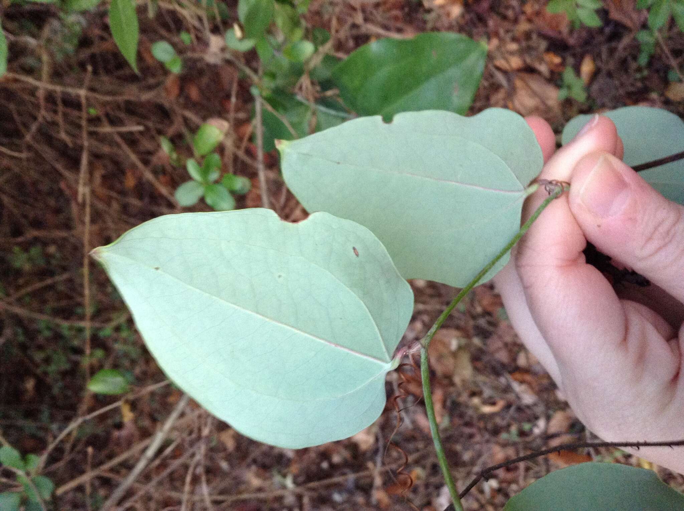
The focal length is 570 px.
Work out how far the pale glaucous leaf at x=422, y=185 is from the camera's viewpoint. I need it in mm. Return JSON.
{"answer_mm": 185}
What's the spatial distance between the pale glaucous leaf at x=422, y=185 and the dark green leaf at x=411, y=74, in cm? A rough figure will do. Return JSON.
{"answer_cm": 7}
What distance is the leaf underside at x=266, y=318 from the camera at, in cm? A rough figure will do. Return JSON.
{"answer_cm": 16}
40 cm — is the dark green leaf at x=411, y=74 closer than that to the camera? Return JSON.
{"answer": true}
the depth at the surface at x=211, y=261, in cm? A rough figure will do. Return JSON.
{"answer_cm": 16}
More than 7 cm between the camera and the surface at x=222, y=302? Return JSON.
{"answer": true}
